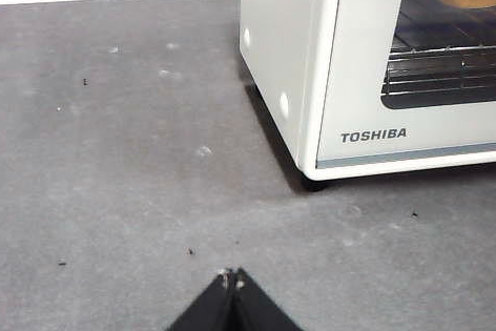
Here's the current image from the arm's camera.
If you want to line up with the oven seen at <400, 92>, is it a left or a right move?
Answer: right
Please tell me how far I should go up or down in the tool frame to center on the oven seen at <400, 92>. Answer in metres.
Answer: 0.026 up
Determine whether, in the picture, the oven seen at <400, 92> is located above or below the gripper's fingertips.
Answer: above
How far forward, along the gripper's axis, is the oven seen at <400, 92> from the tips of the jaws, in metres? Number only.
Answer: 0.171
